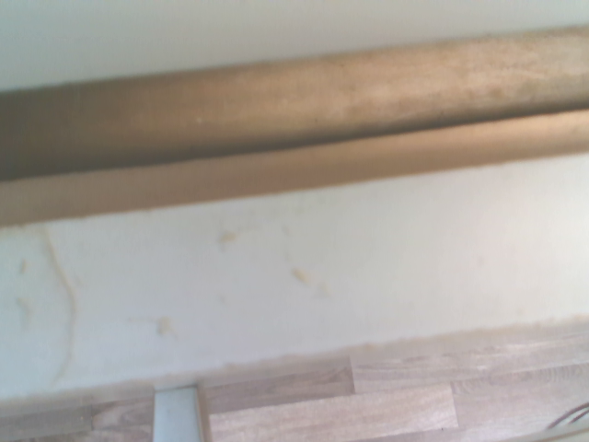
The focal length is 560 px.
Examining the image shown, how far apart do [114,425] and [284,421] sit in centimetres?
26.5

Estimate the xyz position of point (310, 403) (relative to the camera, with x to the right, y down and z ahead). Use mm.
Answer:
(24, 300, 894)

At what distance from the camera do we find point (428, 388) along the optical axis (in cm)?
90.6

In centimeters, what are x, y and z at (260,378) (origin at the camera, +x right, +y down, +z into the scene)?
(-5.6, 26.0, 89.9)

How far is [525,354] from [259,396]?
0.441m

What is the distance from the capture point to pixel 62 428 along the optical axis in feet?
2.865

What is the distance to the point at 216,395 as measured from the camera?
0.892 meters

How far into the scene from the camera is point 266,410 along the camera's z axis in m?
0.889

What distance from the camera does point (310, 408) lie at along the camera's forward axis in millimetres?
892

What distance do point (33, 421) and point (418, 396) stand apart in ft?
1.986

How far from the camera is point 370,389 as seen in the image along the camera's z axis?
0.903 m

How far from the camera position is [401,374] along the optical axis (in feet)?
2.985

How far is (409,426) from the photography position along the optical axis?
0.890 metres

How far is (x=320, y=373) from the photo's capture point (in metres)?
0.906

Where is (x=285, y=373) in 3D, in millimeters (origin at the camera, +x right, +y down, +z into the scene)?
(-16, 254, 901)
